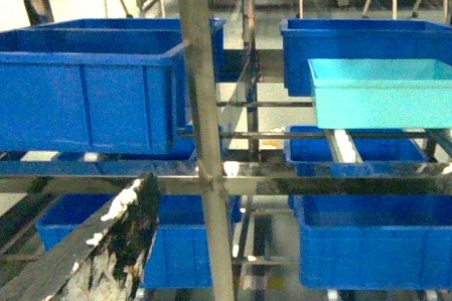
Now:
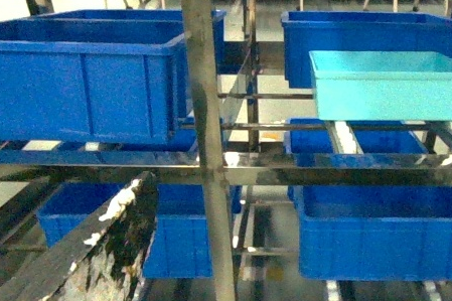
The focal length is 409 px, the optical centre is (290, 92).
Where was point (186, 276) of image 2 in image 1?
[186, 286]
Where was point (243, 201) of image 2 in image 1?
[243, 210]
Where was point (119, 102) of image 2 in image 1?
[118, 112]
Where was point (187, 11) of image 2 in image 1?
[186, 20]
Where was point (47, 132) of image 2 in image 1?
[46, 142]
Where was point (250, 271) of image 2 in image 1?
[250, 280]
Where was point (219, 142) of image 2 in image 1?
[219, 151]
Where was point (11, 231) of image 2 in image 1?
[10, 241]
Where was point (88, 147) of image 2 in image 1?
[86, 157]
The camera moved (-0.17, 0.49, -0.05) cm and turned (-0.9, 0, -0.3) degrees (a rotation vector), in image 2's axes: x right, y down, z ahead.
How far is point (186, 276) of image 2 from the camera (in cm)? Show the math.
Match in image 1: (186, 286)
Lens distortion: small
Corrected for the turn = (186, 286) rotated by (0.9, 0, 0.3) degrees = (186, 278)
Disparity in y = 278 - 276 = 2 px, too small to triangulate
Depth ≈ 94.0 cm
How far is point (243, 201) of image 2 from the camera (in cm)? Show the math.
Match in image 1: (243, 210)
Lens distortion: small
Corrected for the turn = (243, 210) rotated by (0.9, 0, 0.3) degrees = (243, 203)
Disparity in y = 203 - 201 = 2 px, too small to triangulate
Depth ≈ 119.4 cm
